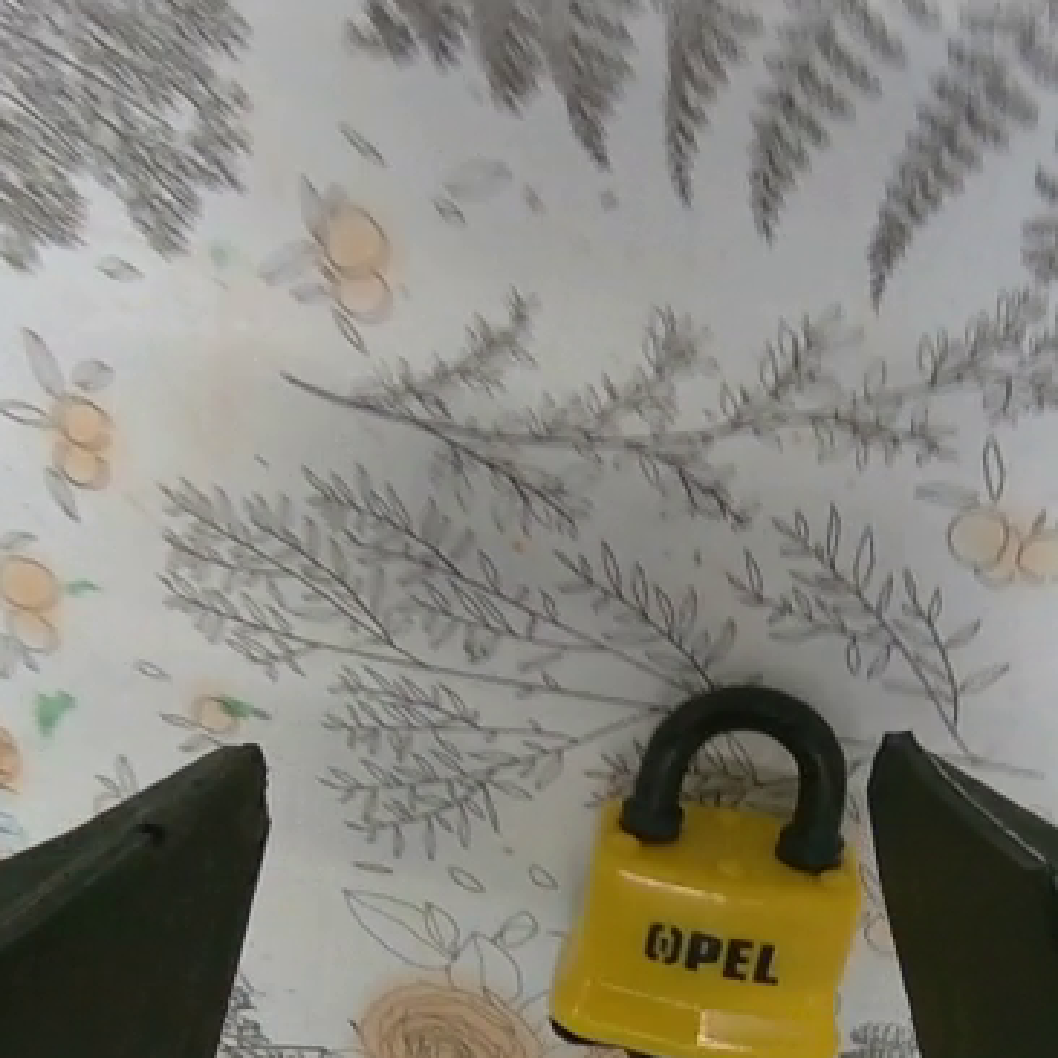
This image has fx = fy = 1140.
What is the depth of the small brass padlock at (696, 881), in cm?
18.3
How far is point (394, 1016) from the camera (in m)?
0.240
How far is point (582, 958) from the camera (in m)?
0.188
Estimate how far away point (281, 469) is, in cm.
19.1
